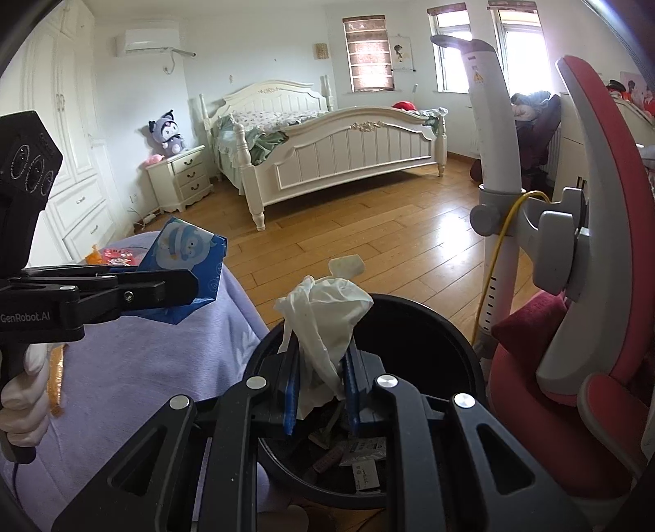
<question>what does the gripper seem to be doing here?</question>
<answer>throwing away trash</answer>
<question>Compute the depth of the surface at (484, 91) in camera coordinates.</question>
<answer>24.1 cm</answer>
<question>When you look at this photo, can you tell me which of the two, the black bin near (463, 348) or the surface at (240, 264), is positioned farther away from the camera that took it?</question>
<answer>The surface at (240, 264)</answer>
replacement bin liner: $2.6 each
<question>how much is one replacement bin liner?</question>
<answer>$2.6 each</answer>
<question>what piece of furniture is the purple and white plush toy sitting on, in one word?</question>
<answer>nightstand</answer>
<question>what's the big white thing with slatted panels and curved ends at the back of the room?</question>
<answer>it's a white bed frame with a mattress on it.</answer>
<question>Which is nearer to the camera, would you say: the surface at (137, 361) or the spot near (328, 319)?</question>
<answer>The spot near (328, 319)</answer>
